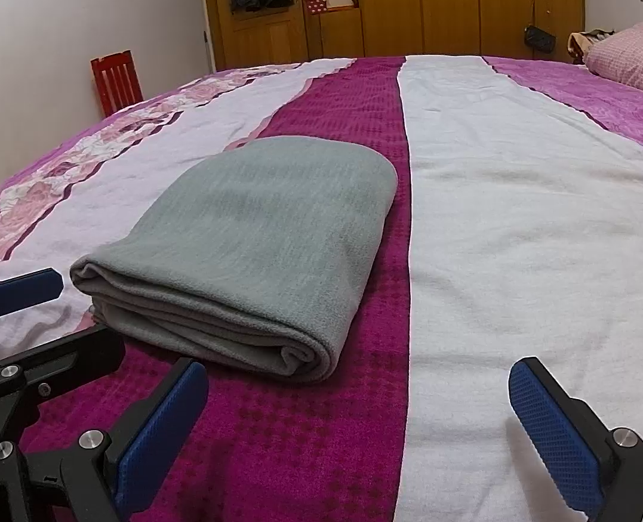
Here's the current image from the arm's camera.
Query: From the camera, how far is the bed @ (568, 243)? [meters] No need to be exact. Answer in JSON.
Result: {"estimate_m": 0.19}
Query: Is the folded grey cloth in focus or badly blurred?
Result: Reasonably in focus
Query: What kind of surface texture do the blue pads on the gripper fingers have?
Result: A fine, bumpy grid texture
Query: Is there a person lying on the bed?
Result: No, nobody is lying on the bed.
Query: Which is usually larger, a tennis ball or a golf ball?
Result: A tennis ball
